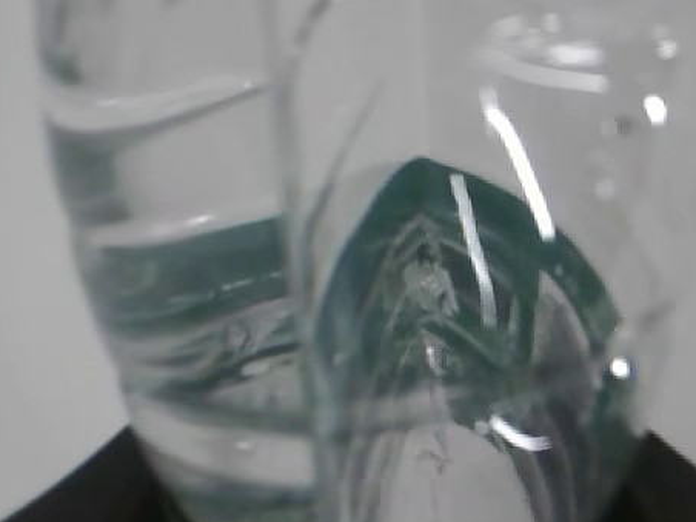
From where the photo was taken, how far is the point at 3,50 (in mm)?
321

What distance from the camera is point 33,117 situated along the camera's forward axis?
32.7 cm

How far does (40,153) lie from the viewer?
1.080ft

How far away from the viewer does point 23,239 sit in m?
0.312

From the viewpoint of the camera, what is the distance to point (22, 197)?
325mm
